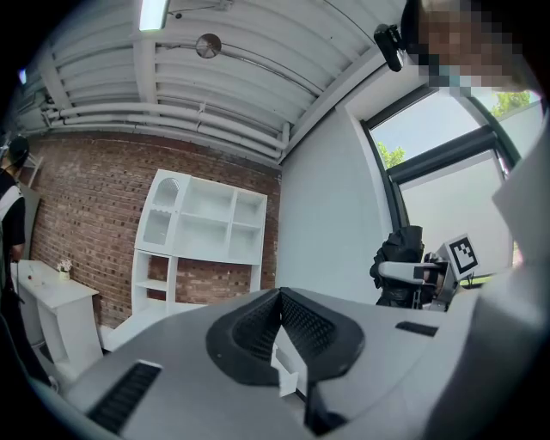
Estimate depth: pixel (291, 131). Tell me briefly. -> From the lens, pixel (291, 131) is about 4.9 ft away.
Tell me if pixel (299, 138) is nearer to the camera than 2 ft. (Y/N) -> N
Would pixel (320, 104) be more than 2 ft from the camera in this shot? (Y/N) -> Y
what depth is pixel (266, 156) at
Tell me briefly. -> In camera coordinates, pixel (266, 156) has a depth of 5.1 ft.
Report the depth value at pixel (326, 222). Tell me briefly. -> The estimated depth of pixel (326, 222) from the camera is 3.1 ft.
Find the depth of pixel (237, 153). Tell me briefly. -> Pixel (237, 153) lies at roughly 5.1 ft from the camera.
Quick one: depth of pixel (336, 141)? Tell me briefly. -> The camera sees pixel (336, 141) at a depth of 3.1 ft.
